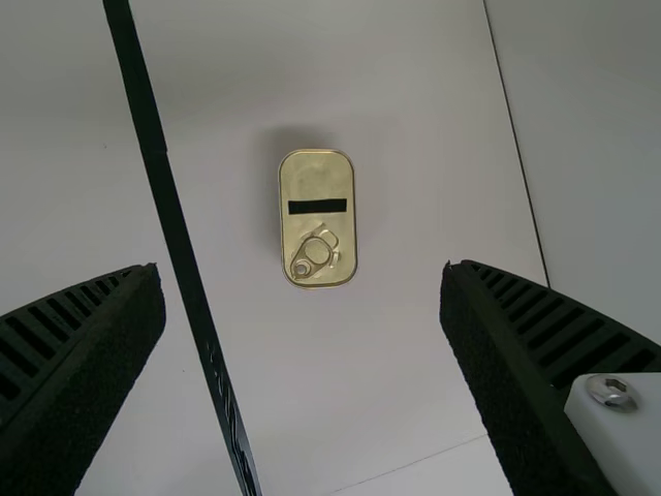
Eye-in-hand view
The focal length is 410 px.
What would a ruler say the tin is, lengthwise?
It comes to about 0.101 m.

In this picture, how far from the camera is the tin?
Around 0.298 m.

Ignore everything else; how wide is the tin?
Looks like 0.056 m.

